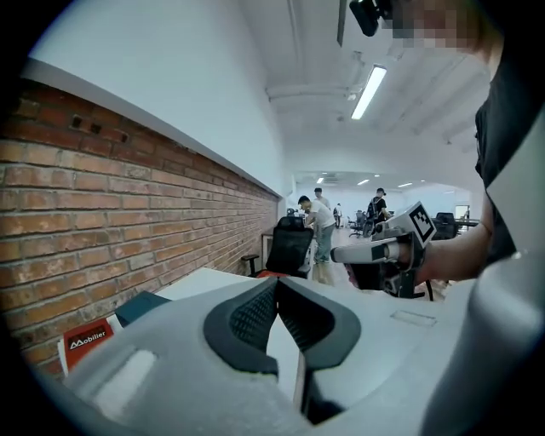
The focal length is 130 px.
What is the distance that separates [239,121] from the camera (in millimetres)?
836

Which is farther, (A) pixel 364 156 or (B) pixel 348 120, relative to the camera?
(A) pixel 364 156

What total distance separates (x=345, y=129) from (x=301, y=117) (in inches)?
49.34

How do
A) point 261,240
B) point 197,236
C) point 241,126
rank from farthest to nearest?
point 261,240
point 241,126
point 197,236

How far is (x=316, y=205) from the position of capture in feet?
8.27

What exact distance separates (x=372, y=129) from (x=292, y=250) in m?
3.74

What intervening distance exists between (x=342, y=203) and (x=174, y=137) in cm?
553.9

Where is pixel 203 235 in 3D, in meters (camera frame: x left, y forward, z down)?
(0.444, 0.752, 0.122)

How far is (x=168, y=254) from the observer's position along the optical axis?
0.49 m

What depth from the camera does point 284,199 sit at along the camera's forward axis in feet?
10.66

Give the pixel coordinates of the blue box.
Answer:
[140,306]

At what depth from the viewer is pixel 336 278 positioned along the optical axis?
6.564 ft

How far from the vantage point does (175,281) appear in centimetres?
52.0

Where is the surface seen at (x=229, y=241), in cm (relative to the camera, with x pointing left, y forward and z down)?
(38.1, 105.7, 21.7)

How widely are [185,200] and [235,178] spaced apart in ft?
1.95

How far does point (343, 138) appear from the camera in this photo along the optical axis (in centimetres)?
270.3

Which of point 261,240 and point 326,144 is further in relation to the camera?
point 326,144

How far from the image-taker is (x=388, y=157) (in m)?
2.52
